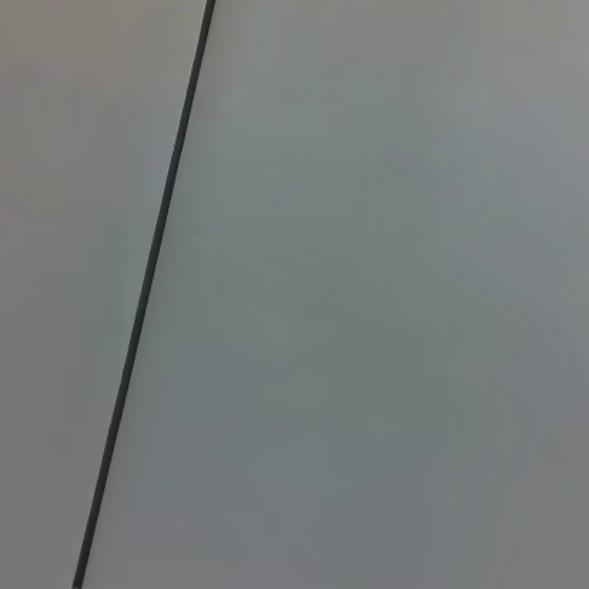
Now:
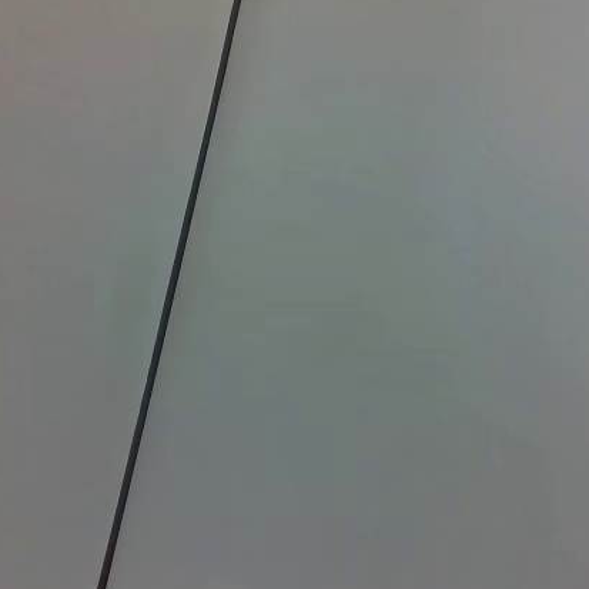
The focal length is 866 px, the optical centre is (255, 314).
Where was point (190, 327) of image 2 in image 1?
[173, 300]
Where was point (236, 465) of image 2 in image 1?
[224, 450]
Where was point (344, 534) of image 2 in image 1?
[342, 523]
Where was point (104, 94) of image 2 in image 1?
[76, 44]
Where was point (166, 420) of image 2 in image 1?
[147, 401]
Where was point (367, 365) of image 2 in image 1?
[366, 340]
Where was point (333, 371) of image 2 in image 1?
[328, 347]
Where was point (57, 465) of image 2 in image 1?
[27, 452]
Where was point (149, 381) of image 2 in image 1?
[128, 359]
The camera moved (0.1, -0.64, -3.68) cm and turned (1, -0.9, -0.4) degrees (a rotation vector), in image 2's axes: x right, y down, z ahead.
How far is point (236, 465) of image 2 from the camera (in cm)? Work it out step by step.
In image 1: (224, 450)
Lens distortion: small
Corrected for the turn = (224, 450) rotated by (-1, 0.9, 0.4) degrees = (237, 465)
Shift in x = 237 - 236 = 1 px, too small to triangulate
Depth ≈ 42.8 cm
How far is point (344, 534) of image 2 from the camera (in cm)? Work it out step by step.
In image 1: (342, 523)
Lens distortion: small
Corrected for the turn = (342, 523) rotated by (-1, 0.9, 0.4) degrees = (355, 540)
Shift in x = 355 - 344 = 11 px
Pixels from centre = 355 - 255 = 100 px
Depth = (focal length * move right - pixels from centre * move ahead) / shift = (866 * 0.1 - 100 * (-3.68)) / 11 = (86.6 - (-368)) / 11 = 454.6 / 11 = 41.3 cm
